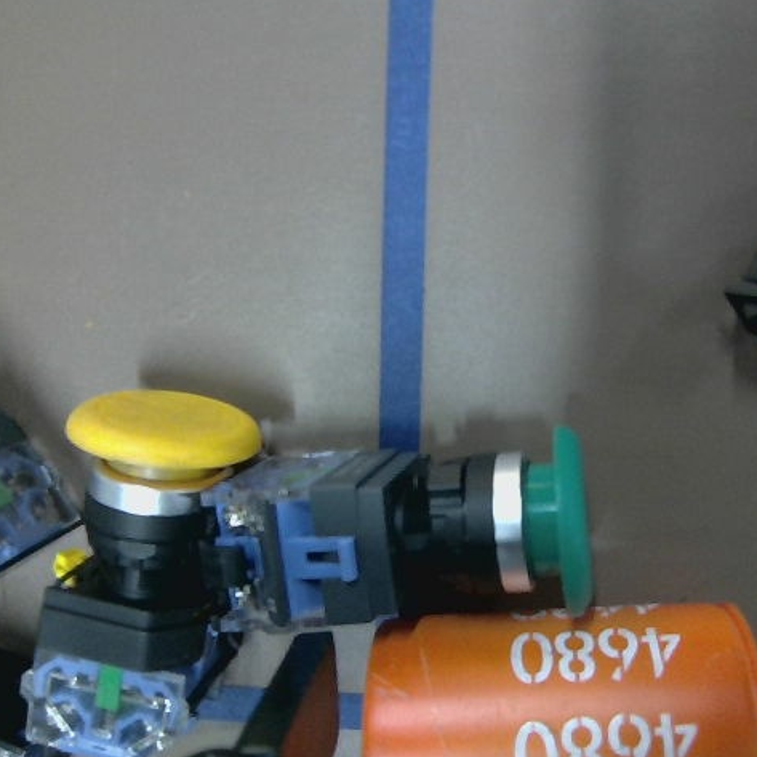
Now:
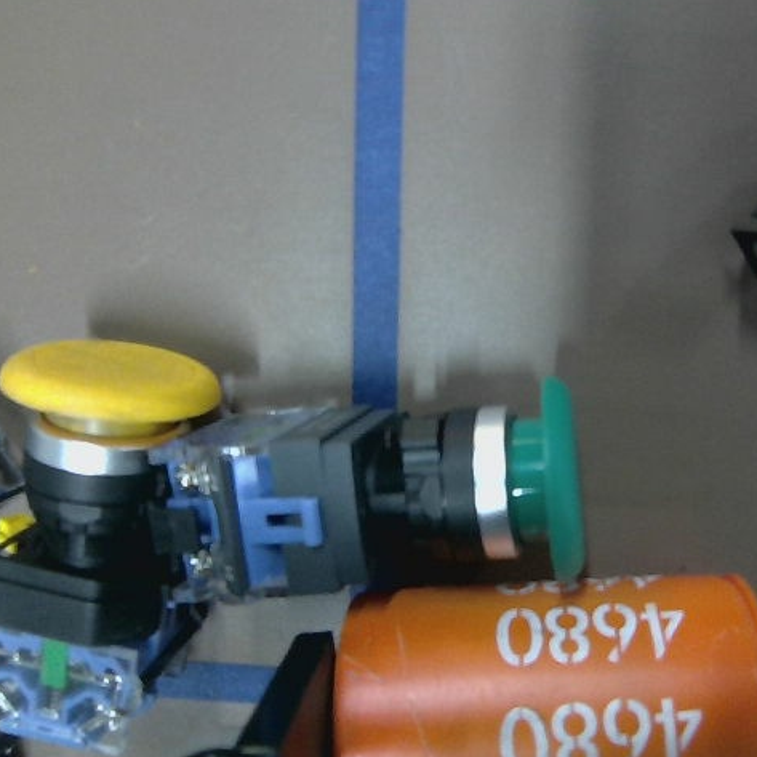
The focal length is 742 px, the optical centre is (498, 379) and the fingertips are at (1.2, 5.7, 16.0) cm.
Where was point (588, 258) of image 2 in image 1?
[594, 315]
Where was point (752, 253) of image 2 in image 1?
[743, 313]
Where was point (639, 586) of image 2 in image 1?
[640, 613]
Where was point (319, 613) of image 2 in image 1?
[348, 638]
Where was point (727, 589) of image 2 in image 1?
[721, 616]
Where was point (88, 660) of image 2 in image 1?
[140, 684]
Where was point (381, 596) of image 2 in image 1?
[407, 622]
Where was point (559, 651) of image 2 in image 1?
[567, 670]
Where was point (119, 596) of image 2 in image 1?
[170, 625]
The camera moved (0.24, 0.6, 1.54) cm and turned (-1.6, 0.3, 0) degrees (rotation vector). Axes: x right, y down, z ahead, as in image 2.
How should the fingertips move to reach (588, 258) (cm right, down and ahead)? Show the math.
Match in image 1: (594, 315)
Lens distortion: small
Without the rotation = (594, 315) rotated by (1.6, -0.3, 0) degrees = (590, 294)
Parallax in y = 294 - 258 = 36 px
Pixels from centre = 294 - 379 = -85 px
Depth = (focal length * move down - pixels from centre * move ahead) / parallax = (742 * 0.6 - (-85) * 1.54) / 36 = (445.2 - (-130.9)) / 36 = 576.1 / 36 = 16.0 cm
Right of the camera = (x - centre x) * depth / focal length = (588 - 498) * 16.0 / 742 = 1.9 cm
Down from the camera = (y - centre y) * depth / focal length = (258 - 379) * 16.0 / 742 = -2.6 cm
Offset = (right, down, depth) - fingertips = (1.9, -2.6, 16.0) - (1.2, 5.7, 16.0) = (0.7, -8.3, 0.0) cm
Would the fingertips close on that exact spot? no
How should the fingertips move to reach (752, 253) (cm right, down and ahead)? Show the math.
Match in image 1: (743, 313)
Lens distortion: small
Without the rotation = (743, 313) rotated by (1.6, -0.3, 0) degrees = (739, 292)
Parallax in y = 292 - 253 = 39 px
Pixels from centre = 292 - 379 = -87 px
Depth = (focal length * move down - pixels from centre * move ahead) / parallax = (742 * 0.6 - (-87) * 1.54) / 39 = (445.2 - (-133.98)) / 39 = 579.18 / 39 = 14.9 cm
Right of the camera = (x - centre x) * depth / focal length = (752 - 498) * 14.9 / 742 = 5.1 cm
Down from the camera = (y - centre y) * depth / focal length = (253 - 379) * 14.9 / 742 = -2.5 cm
Offset = (right, down, depth) - fingertips = (5.1, -2.5, 14.9) - (1.2, 5.7, 16.0) = (3.9, -8.2, -1.1) cm
Would the fingertips close on that exact spot? no
